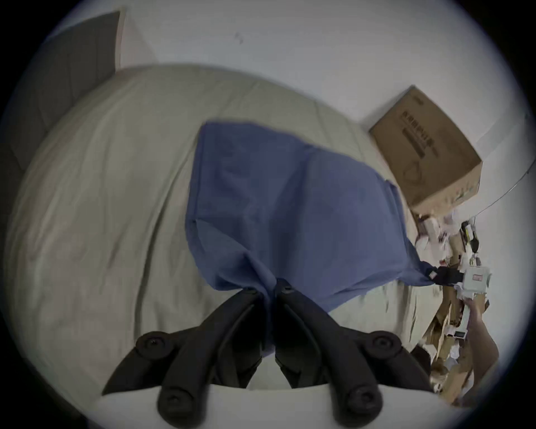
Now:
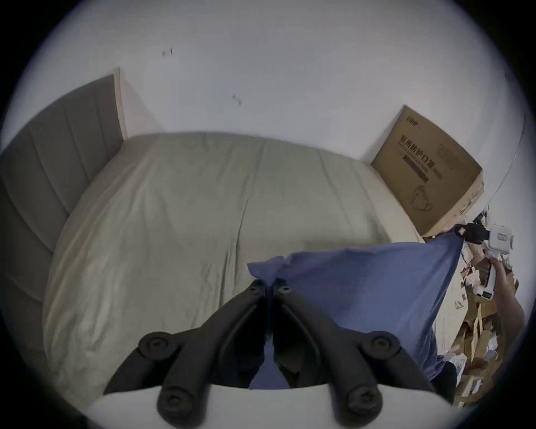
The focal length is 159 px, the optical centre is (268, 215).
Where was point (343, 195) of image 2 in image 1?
[334, 140]
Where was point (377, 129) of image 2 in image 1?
[381, 98]
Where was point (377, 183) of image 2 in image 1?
[371, 147]
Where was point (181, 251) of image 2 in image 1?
[141, 148]
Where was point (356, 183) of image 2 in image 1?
[349, 137]
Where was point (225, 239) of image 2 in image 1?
[192, 140]
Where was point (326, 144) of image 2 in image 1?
[325, 98]
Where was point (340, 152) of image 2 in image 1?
[338, 110]
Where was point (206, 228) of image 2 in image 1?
[175, 129]
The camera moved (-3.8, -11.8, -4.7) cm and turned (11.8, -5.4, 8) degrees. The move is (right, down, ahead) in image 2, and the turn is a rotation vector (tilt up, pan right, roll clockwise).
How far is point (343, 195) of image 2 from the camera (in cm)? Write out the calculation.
Match in image 1: (334, 140)
Lens distortion: too large to triangulate
Depth ≈ 55.4 cm
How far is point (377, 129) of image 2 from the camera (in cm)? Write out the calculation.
Match in image 1: (381, 98)
Lens distortion: too large to triangulate
Depth ≈ 71.9 cm
